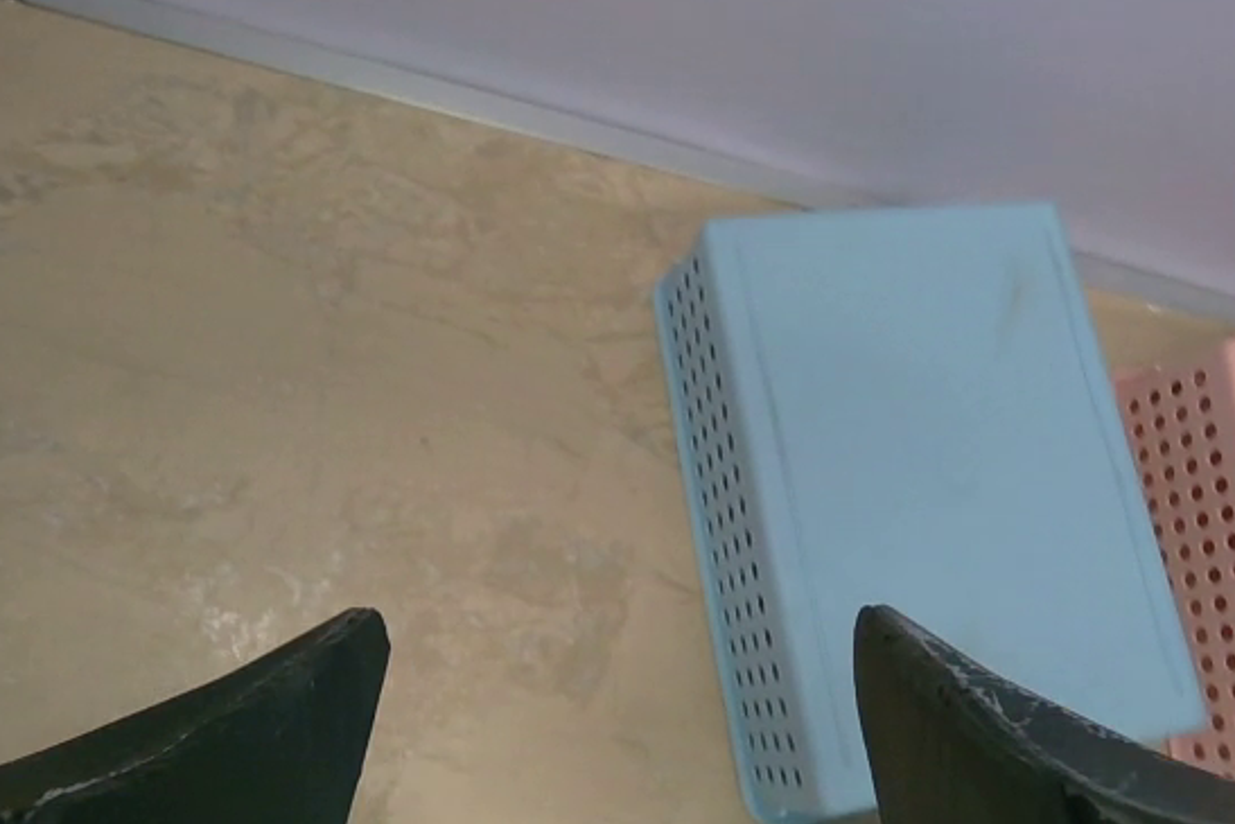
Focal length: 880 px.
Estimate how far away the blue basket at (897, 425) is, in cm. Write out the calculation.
Physical size ≈ 21.2 cm
Edges: (695, 540), (1123, 435)
Size in the image = sqrt((1123 - 695)^2 + (540 - 435)^2) = 441 px
Depth = focal length * physical size / size in the image = 880 * 21.2 / 441 = 42.3 cm
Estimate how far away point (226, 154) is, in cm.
44.7
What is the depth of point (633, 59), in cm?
47.0
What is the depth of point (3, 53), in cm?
43.7
